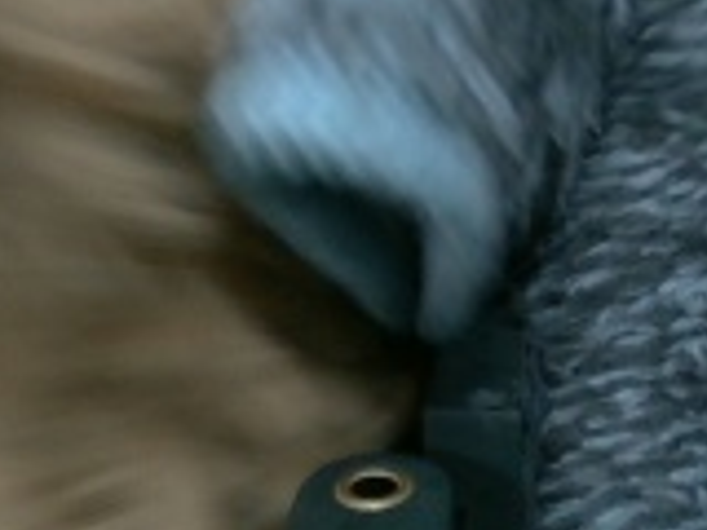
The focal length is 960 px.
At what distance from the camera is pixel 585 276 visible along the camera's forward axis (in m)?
0.087

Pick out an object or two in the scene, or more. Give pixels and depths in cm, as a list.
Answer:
- toy (700, 187): 8.7 cm

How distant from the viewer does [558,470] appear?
3.13 inches

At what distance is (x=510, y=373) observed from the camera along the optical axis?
3.17 inches

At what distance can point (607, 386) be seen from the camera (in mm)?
81

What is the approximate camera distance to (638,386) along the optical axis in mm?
80

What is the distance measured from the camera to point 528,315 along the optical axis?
3.53 inches

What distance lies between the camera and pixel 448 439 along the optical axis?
7.6 centimetres
